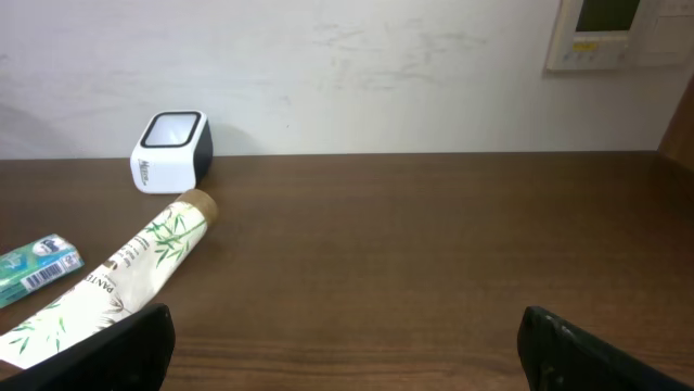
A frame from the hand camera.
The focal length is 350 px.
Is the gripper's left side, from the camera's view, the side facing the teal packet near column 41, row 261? Yes.
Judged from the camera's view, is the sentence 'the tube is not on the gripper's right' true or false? True.
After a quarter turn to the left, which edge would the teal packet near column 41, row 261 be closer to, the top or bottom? Bottom.
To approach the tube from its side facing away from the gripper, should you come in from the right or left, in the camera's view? Left.
